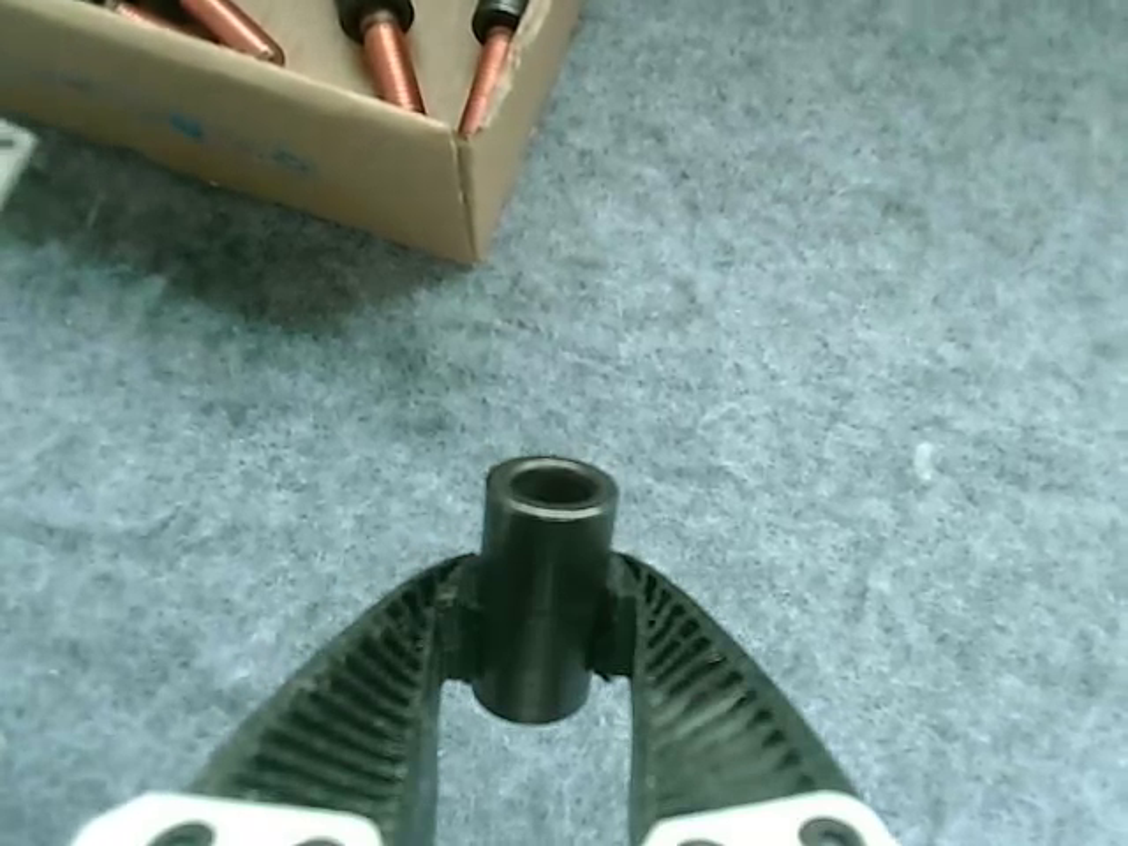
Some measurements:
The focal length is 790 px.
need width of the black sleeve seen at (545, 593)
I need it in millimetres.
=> 19 millimetres
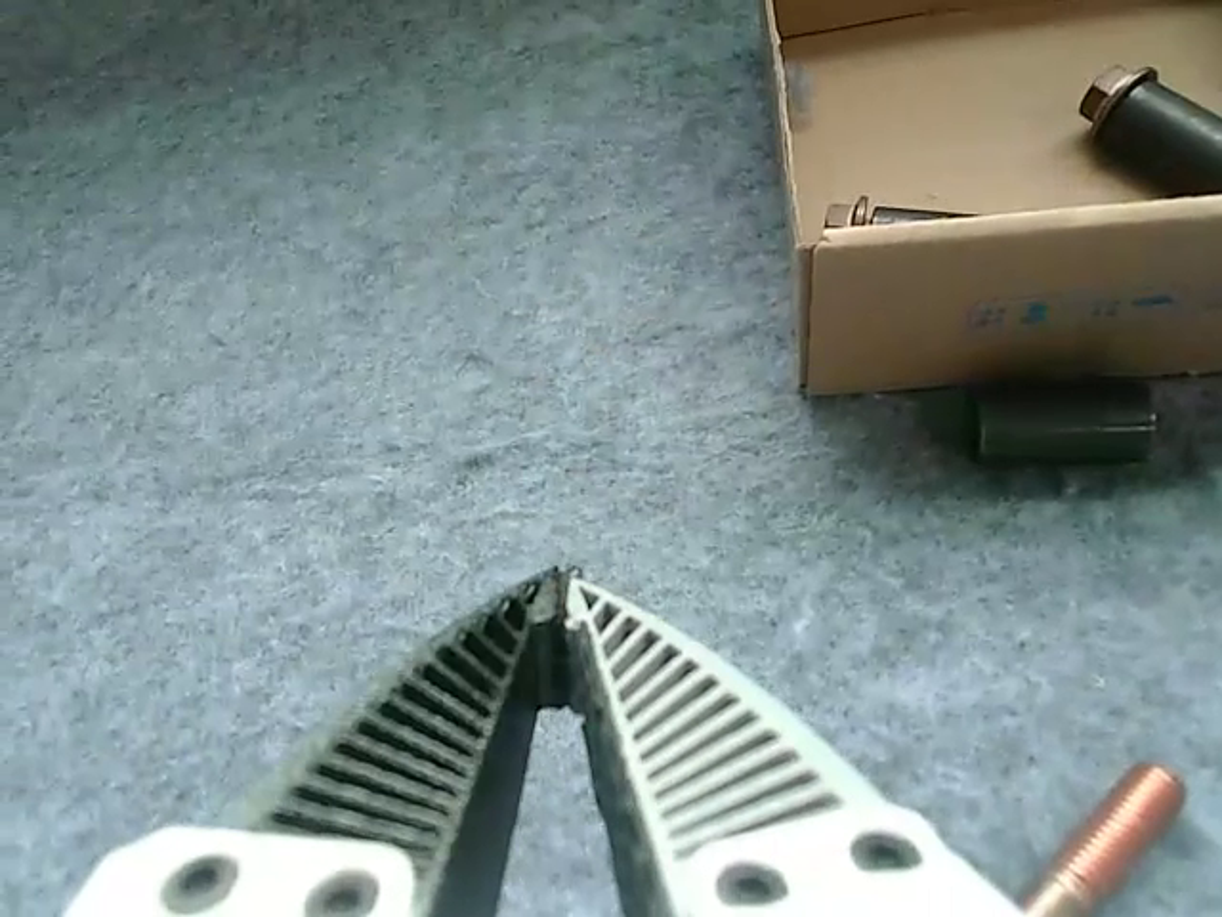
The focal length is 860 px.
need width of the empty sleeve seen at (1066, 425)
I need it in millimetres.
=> 17 millimetres
